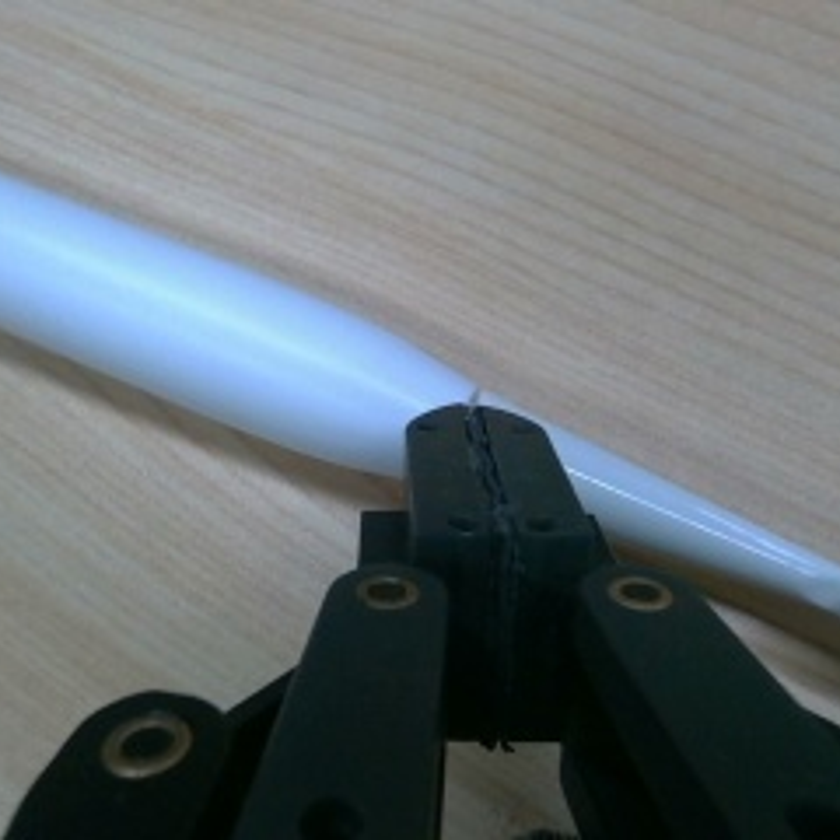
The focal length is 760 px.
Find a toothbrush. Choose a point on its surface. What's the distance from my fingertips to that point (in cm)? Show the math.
Where the fingertips would meet: at (464, 463), depth ≈ 11.2 cm
Toothbrush: at (173, 320), depth ≈ 12.2 cm
Forward = object depth - fingertip depth = 12.2 - 11.2 = 1.0 cm
Right of the fingertips ≈ -4.6 cm
Down from the fingertips ≈ -2.2 cm
Distance = √(forward² + right² + down²) = √(1.0² + (-4.6)² + (-2.2)²) = 5.2 cm
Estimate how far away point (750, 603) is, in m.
0.096
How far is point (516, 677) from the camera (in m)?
0.076
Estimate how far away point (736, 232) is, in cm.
13.7
